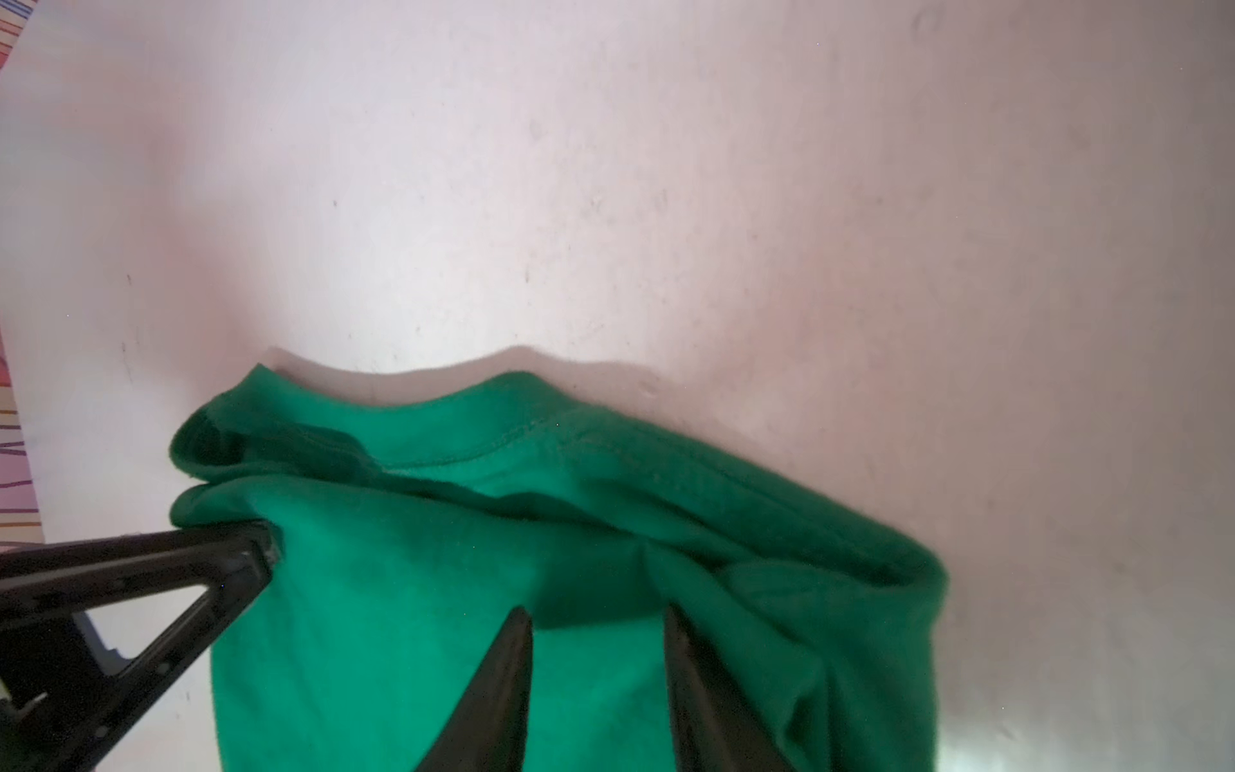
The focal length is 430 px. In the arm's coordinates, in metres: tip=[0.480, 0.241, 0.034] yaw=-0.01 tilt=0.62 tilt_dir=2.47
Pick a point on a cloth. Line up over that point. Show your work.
Cloth: pixel (495, 496)
Spot straight below the gripper: (613, 606)
Offset right in the picture: about -0.037 m
Offset up in the picture: about 0.019 m
Picture right, in the arm's axes = (cos(yaw), sin(yaw)) = (cos(-0.01), sin(-0.01)) = (1.000, -0.010)
Picture up, in the arm's axes = (-sin(yaw), cos(yaw)) = (0.010, 1.000)
Move = offset right * picture right + offset up * picture up = -0.037 * (1.000, -0.010) + 0.019 * (0.010, 1.000) = (-0.037, 0.019) m
Goal = tip + move = (0.480, 0.241) + (-0.037, 0.019) = (0.443, 0.260) m
Length of the move = sqrt((-0.037)^2 + 0.019^2) = 0.042 m
Lined up already (within 0.02 m)? 0.042 >= 0.02, so no
